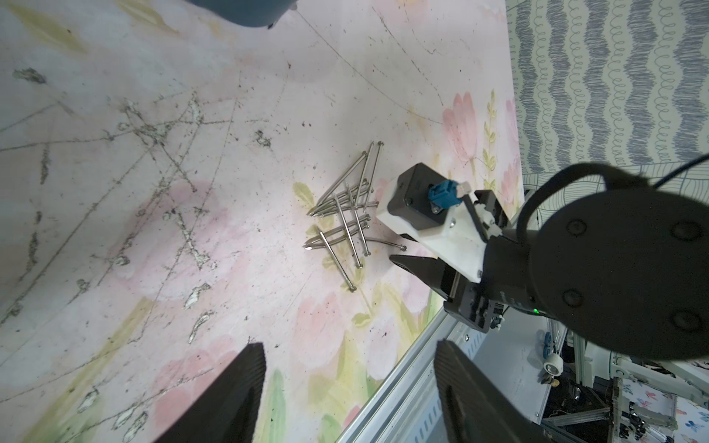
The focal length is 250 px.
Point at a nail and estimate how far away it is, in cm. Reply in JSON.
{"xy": [353, 288], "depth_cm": 24.5}
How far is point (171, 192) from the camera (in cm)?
15.3
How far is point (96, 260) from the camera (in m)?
0.13
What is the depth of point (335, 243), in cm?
23.2
